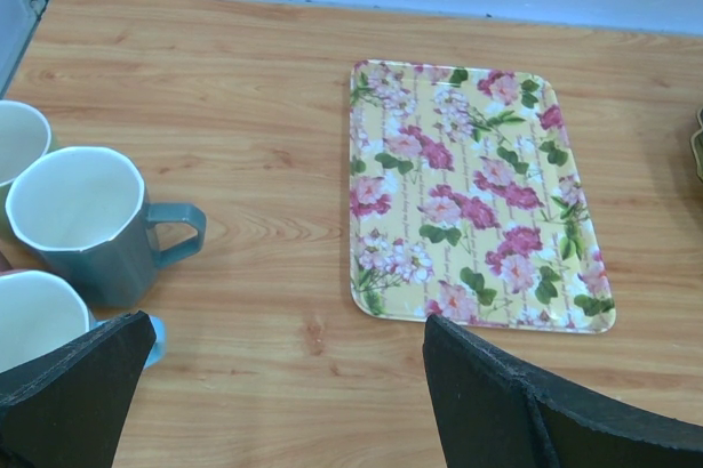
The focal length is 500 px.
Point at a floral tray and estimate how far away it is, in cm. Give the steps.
Pixel: (477, 250)
Endpoints: (350, 196), (584, 196)
Span in pixels = 584 - 350 = 234 px
Physical span ≈ 21.4 cm
Distance from the camera = focal length · physical span / span in pixels = 500 · 21.4 / 234 = 45.7 cm
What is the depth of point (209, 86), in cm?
51.4
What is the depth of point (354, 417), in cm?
35.7
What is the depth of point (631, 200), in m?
0.47
